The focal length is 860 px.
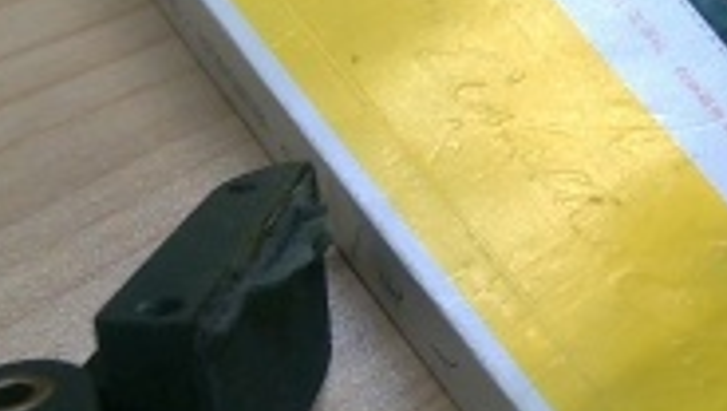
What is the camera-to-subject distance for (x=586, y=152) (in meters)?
0.11

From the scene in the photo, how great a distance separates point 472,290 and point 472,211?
0.034 ft

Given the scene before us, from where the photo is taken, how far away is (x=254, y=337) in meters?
0.07

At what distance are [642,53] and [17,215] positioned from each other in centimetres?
8.3

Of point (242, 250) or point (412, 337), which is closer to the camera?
point (242, 250)

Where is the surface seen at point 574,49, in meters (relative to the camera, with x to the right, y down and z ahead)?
(0.029, -0.021, 0.114)

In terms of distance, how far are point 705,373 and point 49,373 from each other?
0.223ft

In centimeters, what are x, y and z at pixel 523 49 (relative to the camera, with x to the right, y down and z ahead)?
(2.2, -2.1, 11.4)

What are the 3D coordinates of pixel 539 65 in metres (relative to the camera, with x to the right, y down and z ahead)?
(0.024, -0.019, 0.113)

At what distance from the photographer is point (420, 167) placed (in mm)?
105

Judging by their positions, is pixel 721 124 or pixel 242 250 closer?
pixel 242 250

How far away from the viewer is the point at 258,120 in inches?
4.60

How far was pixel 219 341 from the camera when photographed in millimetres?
67

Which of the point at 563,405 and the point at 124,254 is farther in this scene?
the point at 124,254

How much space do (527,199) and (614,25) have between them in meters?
0.03

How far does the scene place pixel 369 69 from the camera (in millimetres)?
111

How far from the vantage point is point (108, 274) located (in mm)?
112

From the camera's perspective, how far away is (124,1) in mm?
132

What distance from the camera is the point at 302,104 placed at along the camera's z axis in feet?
0.35

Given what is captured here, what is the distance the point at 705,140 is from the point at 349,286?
0.05 meters
